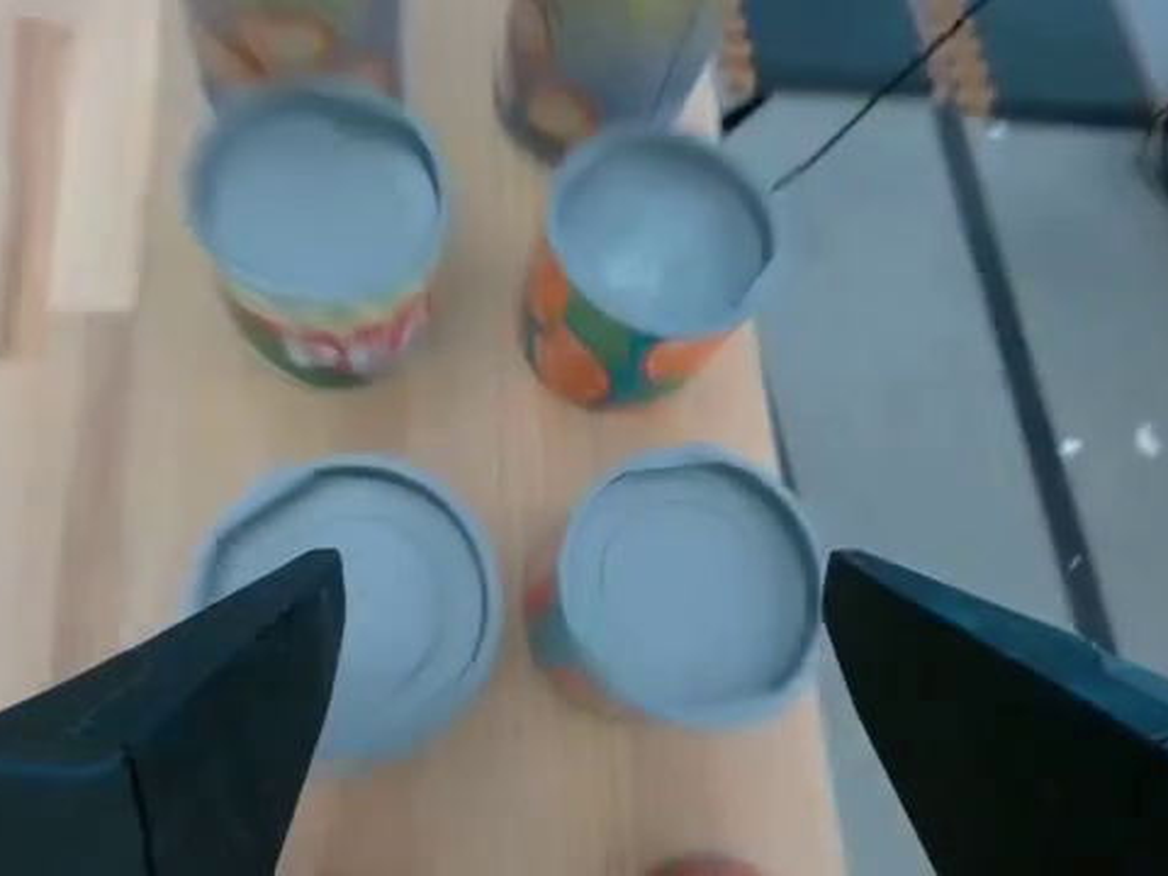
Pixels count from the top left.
Operator: With the gripper opened to 0.023 m, will one of the small cylindrical silver-topped cans fit between the fingers?
Robot: Nope
Operator: Estimate how far from the lens the small cylindrical silver-topped cans is. In meters, please. Leave out the unit.
Robot: 0.19
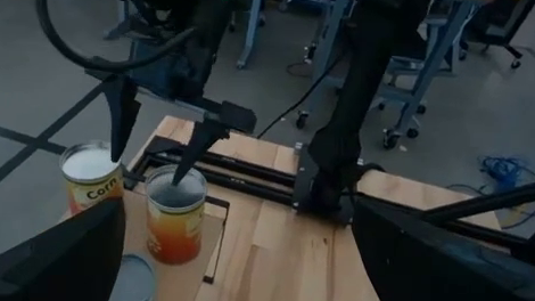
Operator: With the gripper opened to 0.1 m, will the orange can fit between the fingers?
Robot: Yep
Operator: Estimate how far from the lens the orange can is. In meters, please. Leave out the unit.
Robot: 0.38
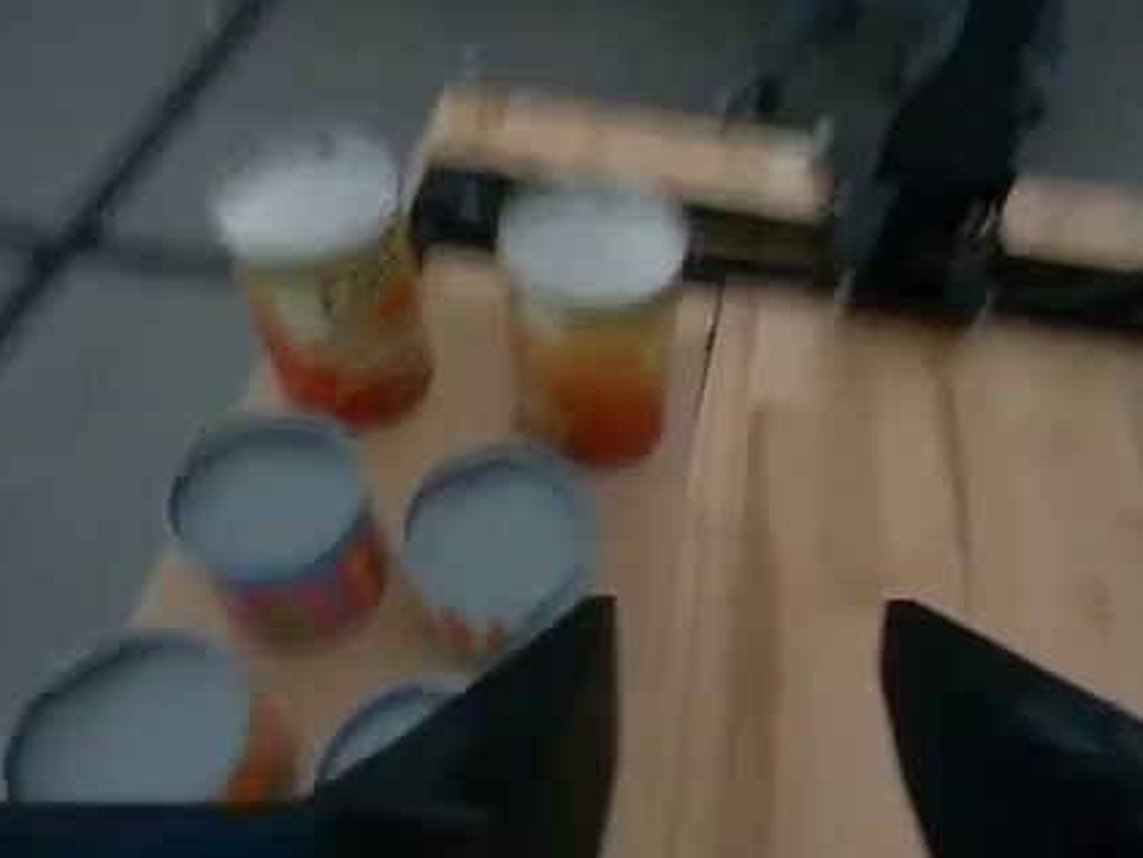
Operator: Estimate how far from the lens the cans is. In meters, please. Leave out the unit.
Robot: 0.28
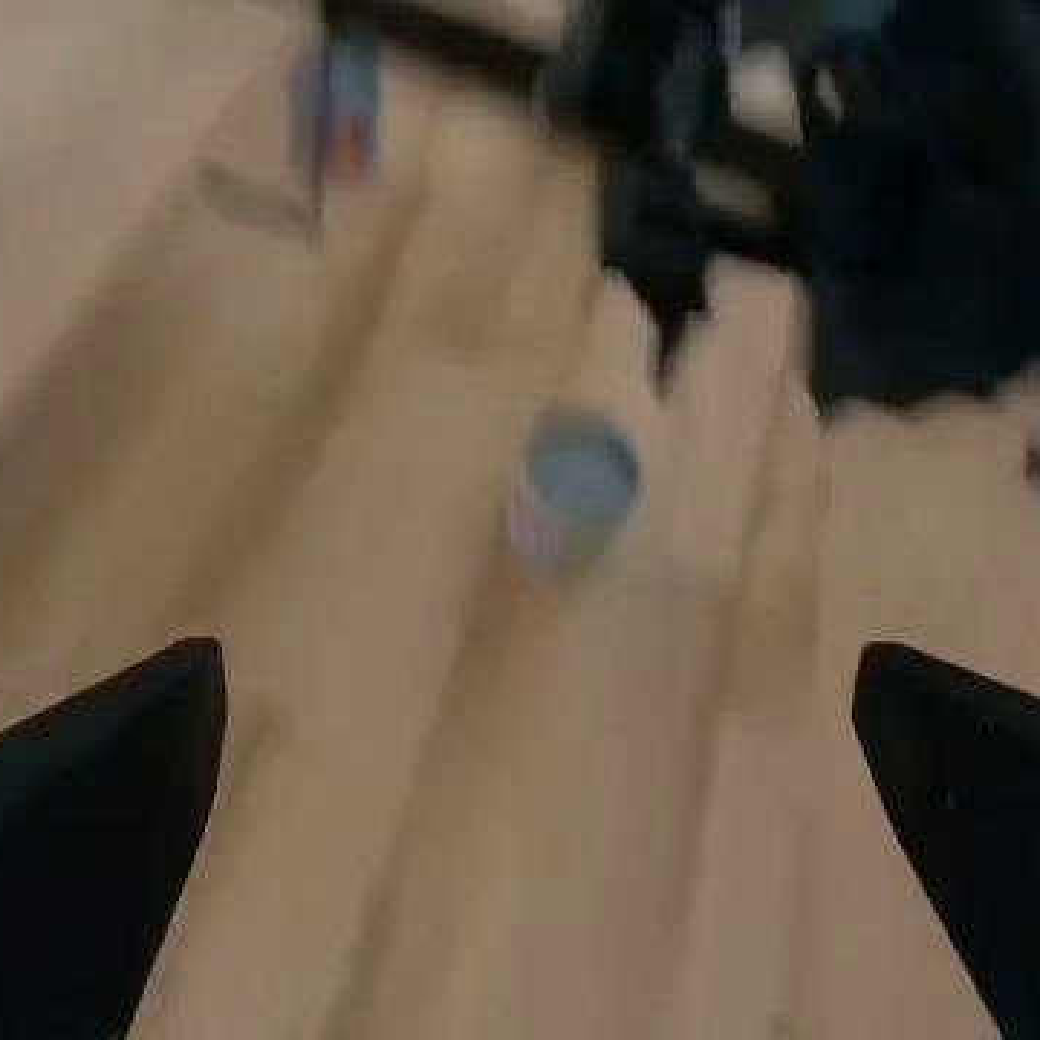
Operator: Estimate how far from the lens the green-dotted can is. In meters, please. Leave out the unit.
Robot: 0.48
